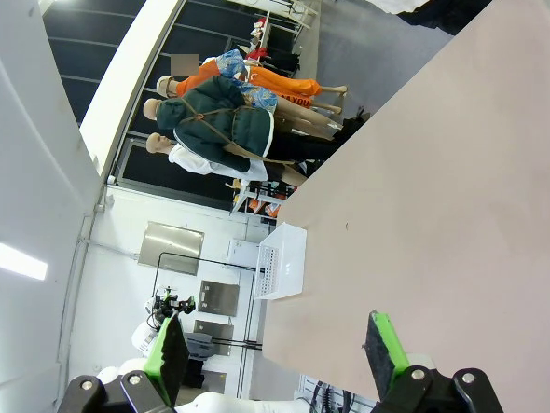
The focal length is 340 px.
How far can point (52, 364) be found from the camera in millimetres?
3026

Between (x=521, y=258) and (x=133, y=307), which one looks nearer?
(x=521, y=258)

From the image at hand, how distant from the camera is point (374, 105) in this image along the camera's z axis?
2.573 metres

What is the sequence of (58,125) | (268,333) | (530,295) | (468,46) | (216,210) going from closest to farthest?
(530,295) → (468,46) → (268,333) → (58,125) → (216,210)

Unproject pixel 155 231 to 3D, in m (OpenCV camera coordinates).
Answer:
(-1.577, 0.324, 4.244)

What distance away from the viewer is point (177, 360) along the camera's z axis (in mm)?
116

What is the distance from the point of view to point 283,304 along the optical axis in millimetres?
1070

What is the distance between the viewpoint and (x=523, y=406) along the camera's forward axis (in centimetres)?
24.3

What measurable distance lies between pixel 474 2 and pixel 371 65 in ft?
7.333

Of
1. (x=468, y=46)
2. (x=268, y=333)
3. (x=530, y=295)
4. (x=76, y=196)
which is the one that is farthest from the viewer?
(x=76, y=196)

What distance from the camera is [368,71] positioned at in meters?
2.764

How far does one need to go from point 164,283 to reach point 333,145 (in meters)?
2.862

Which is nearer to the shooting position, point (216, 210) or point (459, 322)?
point (459, 322)

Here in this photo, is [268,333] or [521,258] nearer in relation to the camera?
[521,258]

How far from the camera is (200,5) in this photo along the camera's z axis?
5.349m

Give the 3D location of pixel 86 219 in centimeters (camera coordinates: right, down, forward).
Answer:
(-240.6, 15.1, 383.9)

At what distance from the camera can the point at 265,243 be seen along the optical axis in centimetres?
123.2

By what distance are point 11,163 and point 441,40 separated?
3.063m

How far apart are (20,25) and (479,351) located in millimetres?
2471

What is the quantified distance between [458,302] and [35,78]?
2.659 metres

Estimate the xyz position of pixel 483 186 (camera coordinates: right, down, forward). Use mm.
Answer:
(280, -28, 395)

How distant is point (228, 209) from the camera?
456.8 centimetres

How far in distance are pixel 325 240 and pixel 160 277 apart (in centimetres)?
369.0
